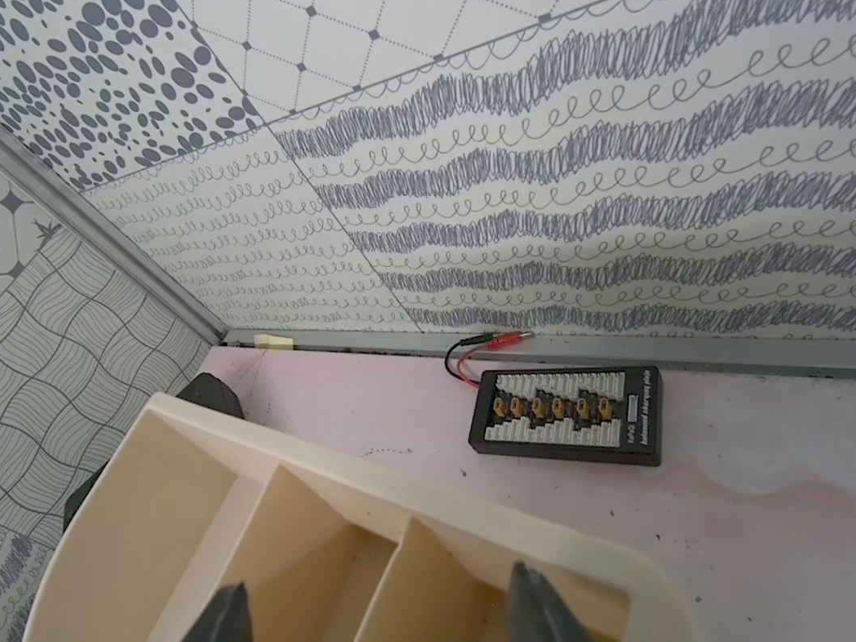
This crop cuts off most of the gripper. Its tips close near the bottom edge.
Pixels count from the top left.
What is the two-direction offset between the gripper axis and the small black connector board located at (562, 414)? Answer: right 14.3 cm; down 17.3 cm
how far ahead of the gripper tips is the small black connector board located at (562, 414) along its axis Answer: approx. 27.8 cm
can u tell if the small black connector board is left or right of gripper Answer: right
